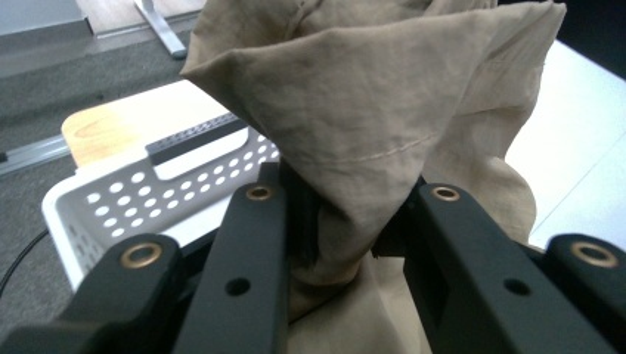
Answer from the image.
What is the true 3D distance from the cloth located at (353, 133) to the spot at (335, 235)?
2.9 cm
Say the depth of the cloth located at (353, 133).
7.2 cm
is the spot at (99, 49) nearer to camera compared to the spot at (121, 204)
no
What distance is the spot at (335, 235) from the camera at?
8.5 cm
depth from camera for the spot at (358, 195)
7.7 cm
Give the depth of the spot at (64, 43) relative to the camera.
131.0 cm
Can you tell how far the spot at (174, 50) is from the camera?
135.8 cm
